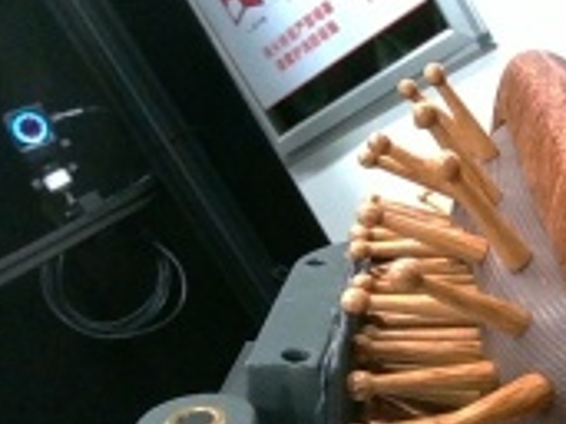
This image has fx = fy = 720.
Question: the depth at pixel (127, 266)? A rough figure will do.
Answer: The depth is 1.5 m.

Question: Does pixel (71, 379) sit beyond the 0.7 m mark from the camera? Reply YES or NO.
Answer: YES

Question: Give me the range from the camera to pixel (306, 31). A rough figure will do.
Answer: Maybe 1.5 m.

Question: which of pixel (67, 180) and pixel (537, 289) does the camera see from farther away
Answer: Farther: pixel (67, 180)

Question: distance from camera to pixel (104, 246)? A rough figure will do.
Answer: Close to 1.5 m.

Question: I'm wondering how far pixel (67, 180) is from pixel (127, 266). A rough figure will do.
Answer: 0.2 m or so.

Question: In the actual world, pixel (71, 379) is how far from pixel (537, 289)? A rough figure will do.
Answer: 1.4 m or so.

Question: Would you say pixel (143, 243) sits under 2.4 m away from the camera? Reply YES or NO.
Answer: YES

